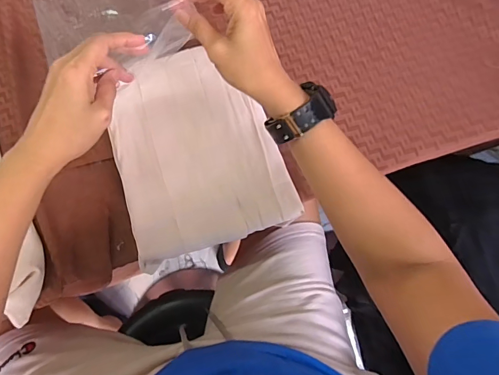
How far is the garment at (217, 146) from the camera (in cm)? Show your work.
Opposite edges: (162, 57), (224, 243)
Real size ≈ 26.1 cm
Apparent size = √((224 − 162)² + (243 − 57)²) = 196 px
Focal length ≈ 380 px
Distance from the camera = focal length × real size / apparent size = 380 × 26.1 / 196 = 50.6 cm
